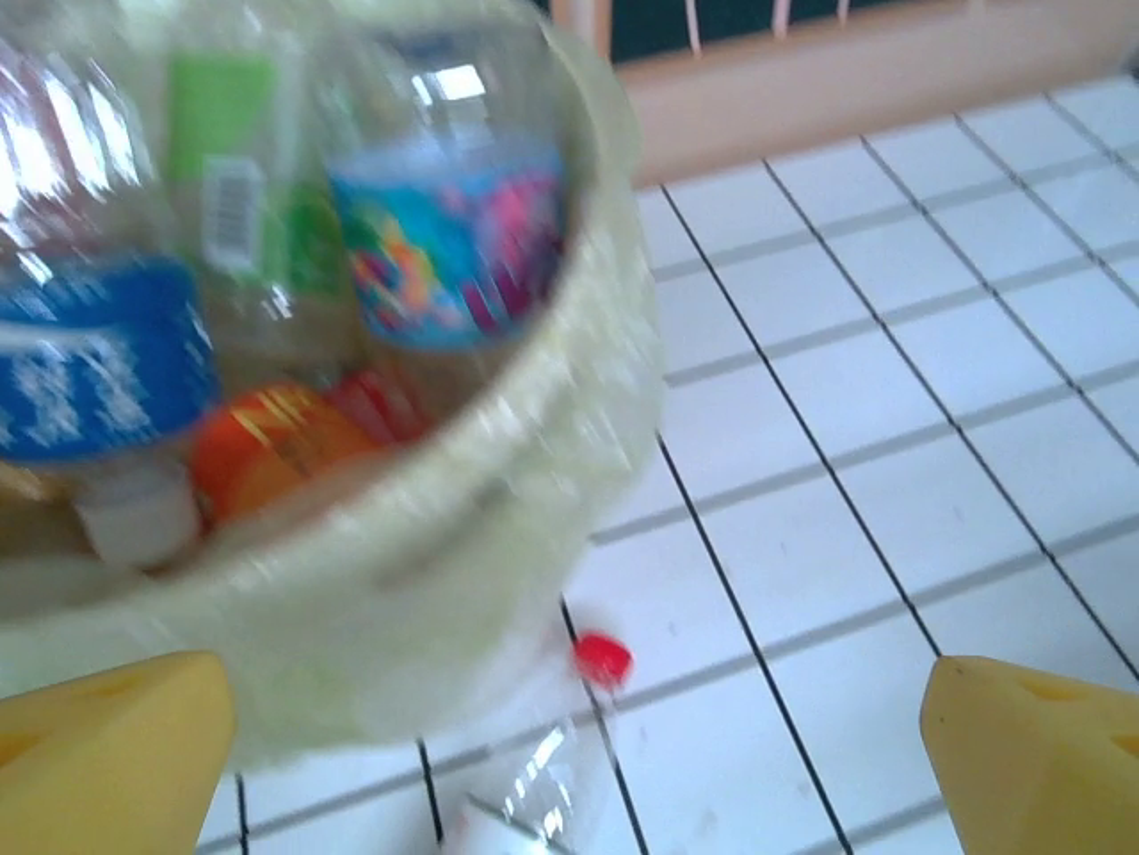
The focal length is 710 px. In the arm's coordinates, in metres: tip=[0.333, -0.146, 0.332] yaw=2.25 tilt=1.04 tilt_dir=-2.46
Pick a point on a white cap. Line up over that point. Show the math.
White cap: pixel (139, 517)
Where the gripper would land: (572, 835)
Offset right in the picture ≈ -0.130 m
Offset up in the picture ≈ 0.069 m
Picture right, in the arm's axes = (cos(yaw), sin(yaw)) = (cos(2.25), sin(2.25)) = (-0.628, 0.778)
Picture up, in the arm's axes = (-sin(yaw), cos(yaw)) = (-0.778, -0.628)
Move = offset right × picture right + offset up × picture up = -0.130 × (-0.628, 0.778) + 0.069 × (-0.778, -0.628) = (0.028, -0.144) m
New position = tip + move = (0.333, -0.146) + (0.028, -0.144) = (0.361, -0.290) m
Length of the move = √(0.028² + (-0.144)²) = 0.147 m
Lined up already (within 0.02 m)? 0.147 ≥ 0.02, so no
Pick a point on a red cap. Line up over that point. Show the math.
Red cap: pixel (602, 658)
Where the gripper would land: (572, 835)
Offset right in the picture ≈ 0.016 m
Offset up in the picture ≈ 0.080 m
Picture right, in the arm's axes = (cos(yaw), sin(yaw)) = (cos(2.25), sin(2.25)) = (-0.628, 0.778)
Picture up, in the arm's axes = (-sin(yaw), cos(yaw)) = (-0.778, -0.628)
Move = offset right × picture right + offset up × picture up = 0.016 × (-0.628, 0.778) + 0.080 × (-0.778, -0.628) = (-0.072, -0.038) m
New position = tip + move = (0.333, -0.146) + (-0.072, -0.038) = (0.261, -0.184) m
Length of the move = √((-0.072)² + (-0.038)²) = 0.081 m
Lined up already (within 0.02 m)? 0.081 ≥ 0.02, so no
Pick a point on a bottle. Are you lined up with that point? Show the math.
Bottle: pixel (445, 164)
Where the gripper would land: (572, 835)
Offset right in the picture ≈ -0.035 m
Offset up in the picture ≈ 0.146 m
Picture right, in the arm's axes = (cos(yaw), sin(yaw)) = (cos(2.25), sin(2.25)) = (-0.628, 0.778)
Picture up, in the arm's axes = (-sin(yaw), cos(yaw)) = (-0.778, -0.628)
Move = offset right × picture right + offset up × picture up = -0.035 × (-0.628, 0.778) + 0.146 × (-0.778, -0.628) = (-0.092, -0.119) m
New position = tip + move = (0.333, -0.146) + (-0.092, -0.119) = (0.241, -0.265) m
Length of the move = √((-0.092)² + (-0.119)²) = 0.150 m
Lined up (within 0.02 m)? 0.150 ≥ 0.02, so no
